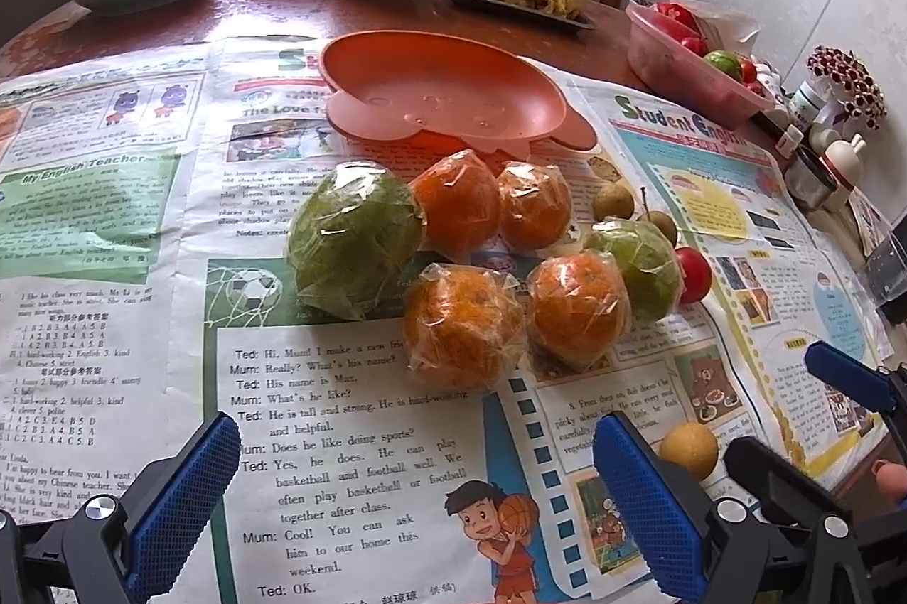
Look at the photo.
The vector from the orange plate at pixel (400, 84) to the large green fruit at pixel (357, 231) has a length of 6.8 inches.
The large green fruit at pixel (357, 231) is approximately 1.6 inches in width.
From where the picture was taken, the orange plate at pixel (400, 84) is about 10.3 inches away.
